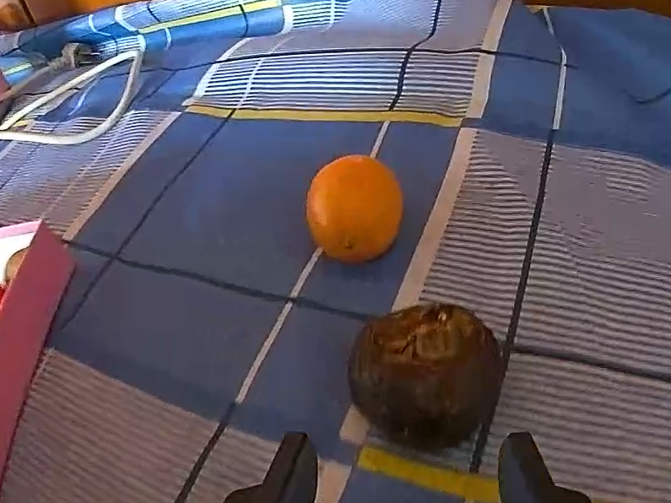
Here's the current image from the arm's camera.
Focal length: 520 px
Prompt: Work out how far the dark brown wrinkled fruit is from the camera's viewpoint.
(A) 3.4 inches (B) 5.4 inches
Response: (B) 5.4 inches

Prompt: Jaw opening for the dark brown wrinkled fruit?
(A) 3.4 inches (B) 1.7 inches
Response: (B) 1.7 inches

